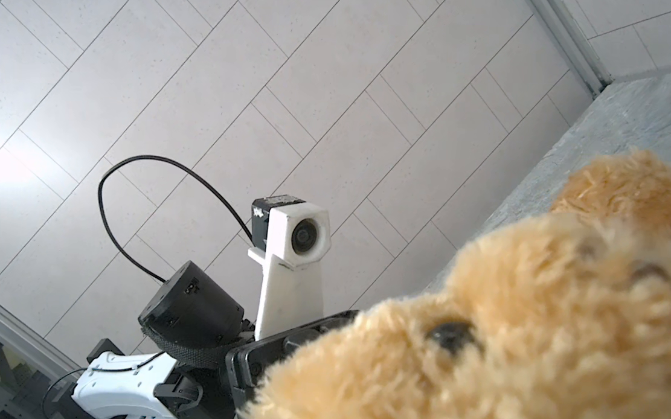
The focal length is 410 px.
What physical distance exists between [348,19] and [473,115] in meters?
0.282

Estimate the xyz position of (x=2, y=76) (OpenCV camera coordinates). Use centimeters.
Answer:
(-52.7, -19.6, 60.3)

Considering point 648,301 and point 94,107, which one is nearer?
point 648,301

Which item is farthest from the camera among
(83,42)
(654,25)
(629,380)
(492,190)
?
(492,190)

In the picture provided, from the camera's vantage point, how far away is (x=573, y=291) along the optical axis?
68 mm

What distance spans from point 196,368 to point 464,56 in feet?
2.266

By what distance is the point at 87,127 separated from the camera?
643mm

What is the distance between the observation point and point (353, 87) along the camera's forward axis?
74.8 centimetres

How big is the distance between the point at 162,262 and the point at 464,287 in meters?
0.705

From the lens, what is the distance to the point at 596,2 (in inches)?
28.99

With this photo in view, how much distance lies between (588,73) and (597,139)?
0.611ft

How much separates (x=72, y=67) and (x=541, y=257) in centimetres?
75.3

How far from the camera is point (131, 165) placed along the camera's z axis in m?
0.665

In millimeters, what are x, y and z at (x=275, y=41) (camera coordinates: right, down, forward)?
(-108, -262, 705)

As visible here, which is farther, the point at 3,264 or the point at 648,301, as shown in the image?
the point at 3,264

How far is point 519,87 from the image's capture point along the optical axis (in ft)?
2.685

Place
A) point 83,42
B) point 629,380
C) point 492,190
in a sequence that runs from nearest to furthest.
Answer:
point 629,380 < point 83,42 < point 492,190

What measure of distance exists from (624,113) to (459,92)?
0.806ft

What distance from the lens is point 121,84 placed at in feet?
2.131

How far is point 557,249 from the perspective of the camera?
0.073 m

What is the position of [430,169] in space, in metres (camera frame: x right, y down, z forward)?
(0.172, -0.065, 0.799)

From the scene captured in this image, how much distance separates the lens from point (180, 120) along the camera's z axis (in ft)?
2.226
